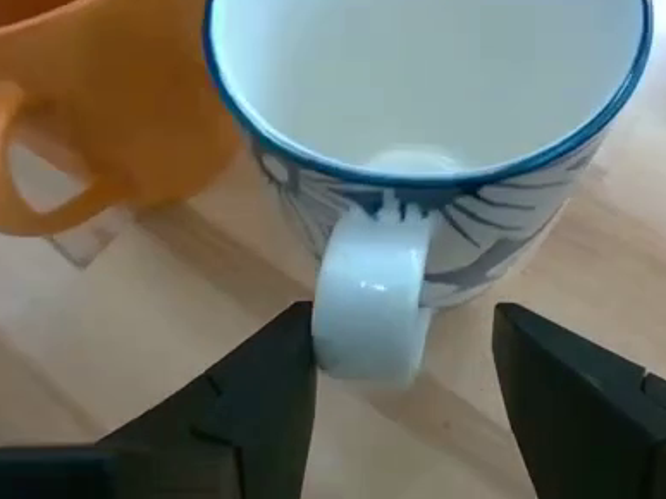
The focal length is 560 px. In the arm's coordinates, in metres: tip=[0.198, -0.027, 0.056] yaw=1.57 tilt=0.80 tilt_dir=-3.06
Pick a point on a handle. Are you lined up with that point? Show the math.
Handle: at (372, 320)
Going straight down, the gripper lands at: (420, 325)
Gap right in the image ≈ -0.008 m
Gap up in the image ≈ -0.004 m
Image right, in the arm's axes = (cos(yaw), sin(yaw)) = (cos(1.57), sin(1.57)) = (0.001, 1.000)
Image up, in the arm's axes = (-sin(yaw), cos(yaw)) = (-1.000, 0.001)
Move = gap right × image right + gap up × image up = -0.008 × (0.001, 1.000) + (-0.004) × (-1.000, 0.001) = (0.004, -0.008) m
New position = tip + move = (0.198, -0.027) + (0.004, -0.008) = (0.202, -0.035) m
Length of the move = √(0.004² + (-0.008)²) = 0.009 m
Lined up (within 0.02 m)? 0.009 < 0.02, so yes
